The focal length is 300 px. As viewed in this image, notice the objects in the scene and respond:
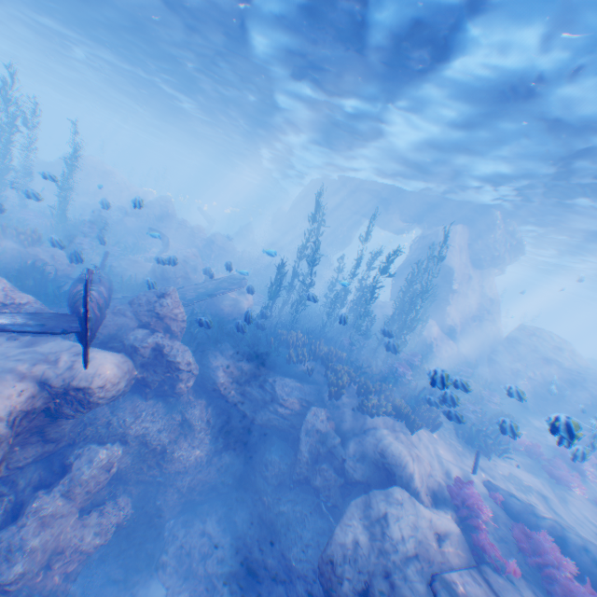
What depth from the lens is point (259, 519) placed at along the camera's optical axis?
1068 cm

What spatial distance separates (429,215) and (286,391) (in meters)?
20.8

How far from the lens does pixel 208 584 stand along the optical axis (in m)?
9.92

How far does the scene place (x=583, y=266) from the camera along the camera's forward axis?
29.8 m

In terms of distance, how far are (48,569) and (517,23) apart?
18.2 metres

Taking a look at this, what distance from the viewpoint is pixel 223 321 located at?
46.8 feet

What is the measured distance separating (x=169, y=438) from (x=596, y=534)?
48.4ft

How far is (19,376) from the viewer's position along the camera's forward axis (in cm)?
656

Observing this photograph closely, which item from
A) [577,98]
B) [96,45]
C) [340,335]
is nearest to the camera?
[577,98]

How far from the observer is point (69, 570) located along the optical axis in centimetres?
775

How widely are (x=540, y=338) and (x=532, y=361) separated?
269cm

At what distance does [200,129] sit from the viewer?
33719 millimetres

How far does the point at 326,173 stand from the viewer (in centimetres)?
3206

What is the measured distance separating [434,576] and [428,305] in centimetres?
1505

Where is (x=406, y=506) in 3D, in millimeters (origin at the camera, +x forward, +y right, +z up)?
(7840, 2830, -5451)

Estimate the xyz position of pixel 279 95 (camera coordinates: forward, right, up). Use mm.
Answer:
(17453, -1118, 11863)

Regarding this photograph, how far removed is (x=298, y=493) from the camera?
1044cm

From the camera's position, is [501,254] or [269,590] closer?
[269,590]

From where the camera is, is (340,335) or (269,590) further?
(340,335)

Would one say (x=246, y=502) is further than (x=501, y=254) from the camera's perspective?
No

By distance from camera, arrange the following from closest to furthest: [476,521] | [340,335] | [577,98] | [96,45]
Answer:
[476,521] < [577,98] < [340,335] < [96,45]

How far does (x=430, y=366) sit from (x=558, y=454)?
730cm

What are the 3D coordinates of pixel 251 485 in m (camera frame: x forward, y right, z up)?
(11.59, -1.83, -7.26)
